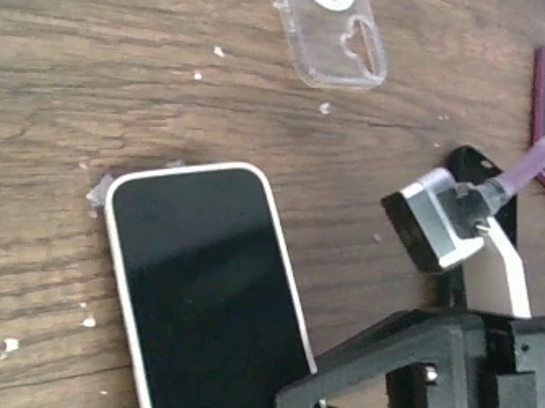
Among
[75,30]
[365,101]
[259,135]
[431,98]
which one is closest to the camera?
[75,30]

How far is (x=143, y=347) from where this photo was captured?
262mm

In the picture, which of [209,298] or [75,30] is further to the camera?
[75,30]

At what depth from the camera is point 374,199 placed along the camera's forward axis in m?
0.41

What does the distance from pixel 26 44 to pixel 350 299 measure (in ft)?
0.69

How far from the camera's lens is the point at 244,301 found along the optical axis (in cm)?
29.0

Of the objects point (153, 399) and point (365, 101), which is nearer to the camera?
point (153, 399)

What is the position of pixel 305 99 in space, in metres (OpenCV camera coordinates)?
(0.020, -0.061, 0.390)

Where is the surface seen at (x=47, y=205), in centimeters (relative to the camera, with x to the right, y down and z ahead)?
(-9.4, 0.1, 27.6)

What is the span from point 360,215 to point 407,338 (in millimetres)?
158

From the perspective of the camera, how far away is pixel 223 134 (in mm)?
344

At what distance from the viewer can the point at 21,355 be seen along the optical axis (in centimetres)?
25.1

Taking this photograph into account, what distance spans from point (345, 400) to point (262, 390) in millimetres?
88

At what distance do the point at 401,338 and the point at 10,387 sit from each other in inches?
6.02

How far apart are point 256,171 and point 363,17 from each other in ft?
0.56

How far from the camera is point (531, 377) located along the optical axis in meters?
0.23

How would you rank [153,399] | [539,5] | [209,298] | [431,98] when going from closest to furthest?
[153,399] → [209,298] → [431,98] → [539,5]

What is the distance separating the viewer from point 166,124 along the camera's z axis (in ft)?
1.06

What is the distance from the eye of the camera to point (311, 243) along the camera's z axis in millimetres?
362

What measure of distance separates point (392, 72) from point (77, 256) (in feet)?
0.88

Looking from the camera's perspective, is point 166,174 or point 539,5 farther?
point 539,5

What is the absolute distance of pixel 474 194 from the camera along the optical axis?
263 millimetres

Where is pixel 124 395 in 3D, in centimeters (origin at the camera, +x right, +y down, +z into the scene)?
(-6.4, 8.3, 27.1)
